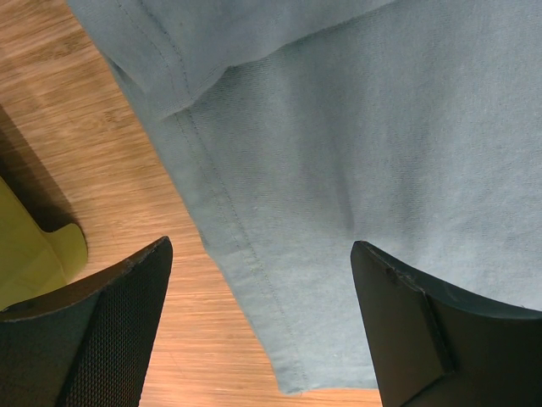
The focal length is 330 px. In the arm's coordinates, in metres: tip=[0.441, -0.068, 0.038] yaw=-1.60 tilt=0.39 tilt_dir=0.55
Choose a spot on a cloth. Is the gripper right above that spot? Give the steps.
Cloth: at (313, 126)
Going straight down, the gripper lands at: (274, 218)
Offset right in the picture: about 0.017 m
Offset up in the picture: about 0.050 m
Picture right, in the arm's axes = (cos(yaw), sin(yaw)) = (cos(-1.60), sin(-1.60)) = (-0.029, -1.000)
Picture up, in the arm's axes = (-sin(yaw), cos(yaw)) = (1.000, -0.029)
Move = offset right * picture right + offset up * picture up = 0.017 * (-0.029, -1.000) + 0.050 * (1.000, -0.029) = (0.050, -0.018) m
New position = tip + move = (0.441, -0.068) + (0.050, -0.018) = (0.491, -0.086) m
Length of the move = sqrt(0.050^2 + (-0.018)^2) = 0.053 m
Lined up (within 0.02 m)? 0.053 >= 0.02, so no
